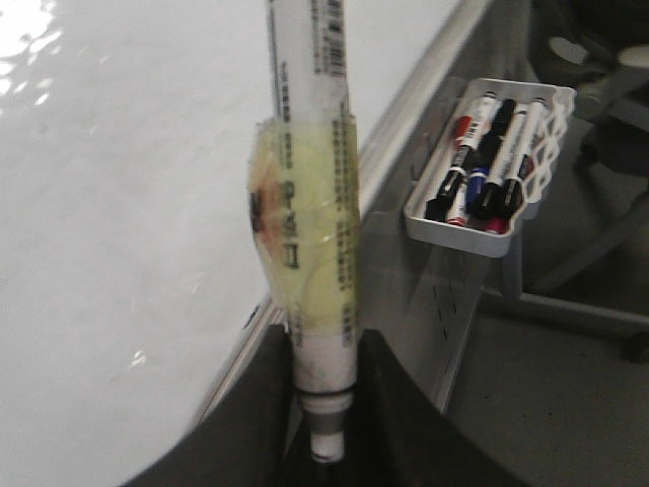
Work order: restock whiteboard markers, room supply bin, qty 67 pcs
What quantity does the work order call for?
It calls for 67 pcs.
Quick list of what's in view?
A marker with yellowish tape held in a dark gripper, a whiteboard, and a tray of more markers.
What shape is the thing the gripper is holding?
It's a long, slim cylinder that narrows at the bottom end.
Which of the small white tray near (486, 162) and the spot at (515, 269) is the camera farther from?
The spot at (515, 269) sits farther back.
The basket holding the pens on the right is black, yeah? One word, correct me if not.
White.
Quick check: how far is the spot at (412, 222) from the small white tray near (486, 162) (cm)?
About 8.9 centimetres, straight-line.
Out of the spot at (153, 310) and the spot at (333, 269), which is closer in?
The spot at (333, 269), it seems.
